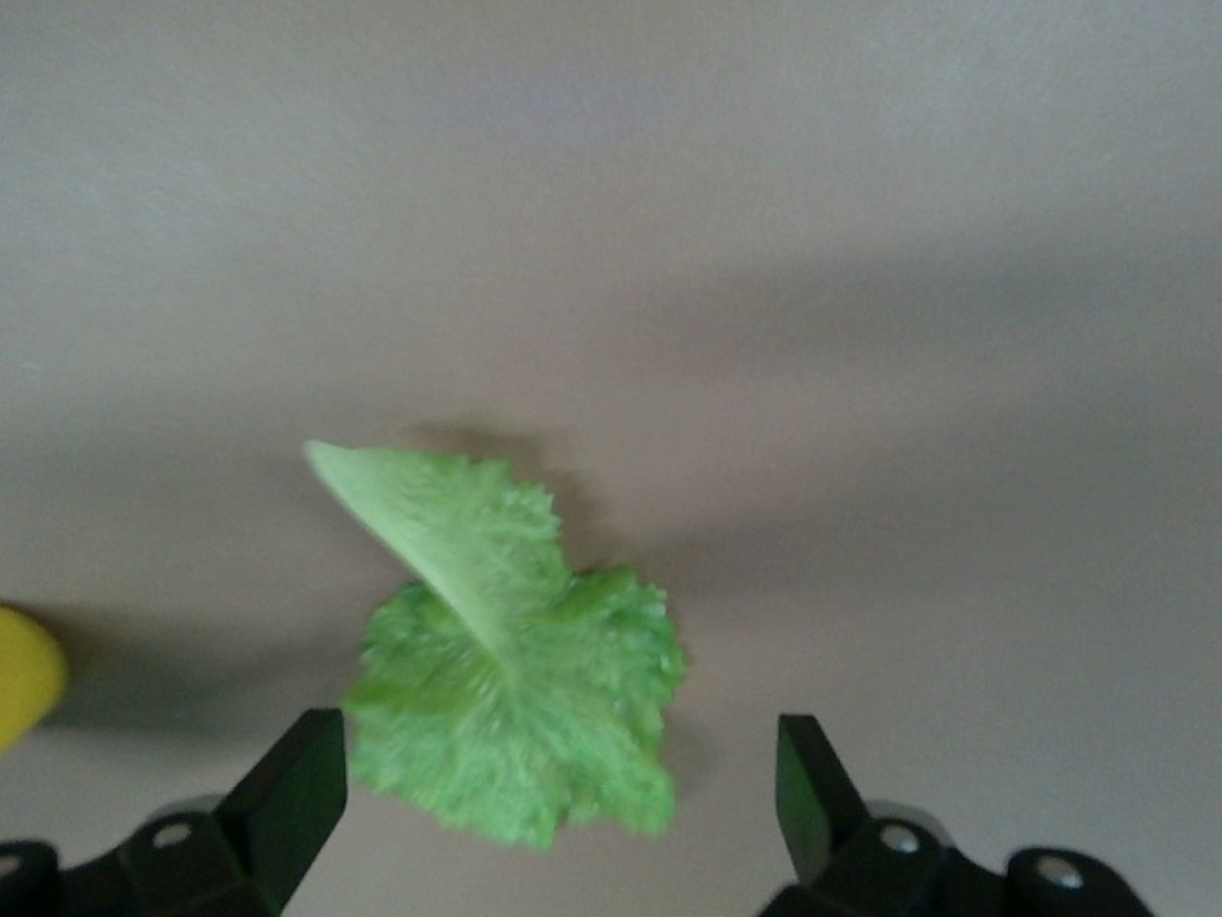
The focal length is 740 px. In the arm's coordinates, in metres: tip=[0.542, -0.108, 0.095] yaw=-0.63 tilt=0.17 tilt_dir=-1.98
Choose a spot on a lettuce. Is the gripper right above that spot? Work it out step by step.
Lettuce: pixel (505, 660)
Where the gripper would land: (569, 583)
Error right in the image ≈ -0.021 m
Error up in the image ≈ -0.019 m
Image right, in the arm's axes = (cos(yaw), sin(yaw)) = (cos(-0.63), sin(-0.63)) = (0.808, -0.589)
Image up, in the arm's axes = (-sin(yaw), cos(yaw)) = (0.589, 0.808)
Move = error right × image right + error up × image up = -0.021 × (0.808, -0.589) + (-0.019) × (0.589, 0.808) = (-0.028, -0.003) m
Target = tip + move = (0.542, -0.108) + (-0.028, -0.003) = (0.514, -0.111) m
Length of the move = √((-0.028)² + (-0.003)²) = 0.028 m
Lined up (within 0.02 m)? 0.028 ≥ 0.02, so no
